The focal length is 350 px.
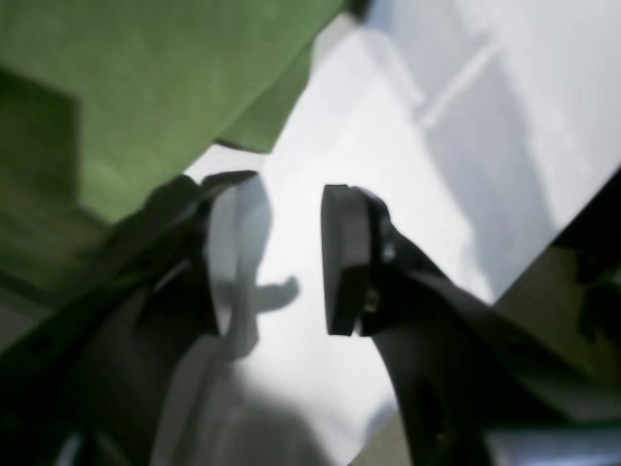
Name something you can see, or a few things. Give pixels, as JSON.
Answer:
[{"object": "shirt", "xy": [96, 96]}]

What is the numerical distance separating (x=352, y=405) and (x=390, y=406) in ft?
0.09

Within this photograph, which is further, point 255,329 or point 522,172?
point 522,172

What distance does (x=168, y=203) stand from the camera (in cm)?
13.4

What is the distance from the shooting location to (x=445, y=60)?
0.21 m

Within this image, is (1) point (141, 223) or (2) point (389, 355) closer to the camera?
(2) point (389, 355)

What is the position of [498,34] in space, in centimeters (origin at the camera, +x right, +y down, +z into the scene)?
(12.3, -13.0, 23.9)

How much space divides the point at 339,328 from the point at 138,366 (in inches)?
1.93

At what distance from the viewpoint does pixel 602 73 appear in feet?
1.04

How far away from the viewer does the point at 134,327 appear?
67 millimetres

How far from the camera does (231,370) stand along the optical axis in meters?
0.15

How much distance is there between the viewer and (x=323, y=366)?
0.572 feet

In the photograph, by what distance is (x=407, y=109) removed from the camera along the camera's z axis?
199 millimetres

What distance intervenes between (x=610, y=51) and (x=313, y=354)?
1.236 feet

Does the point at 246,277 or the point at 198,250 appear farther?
the point at 246,277

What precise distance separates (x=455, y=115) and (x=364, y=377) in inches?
6.40

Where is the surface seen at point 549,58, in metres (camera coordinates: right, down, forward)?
(0.178, -0.130, 0.273)

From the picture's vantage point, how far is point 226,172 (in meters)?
0.15
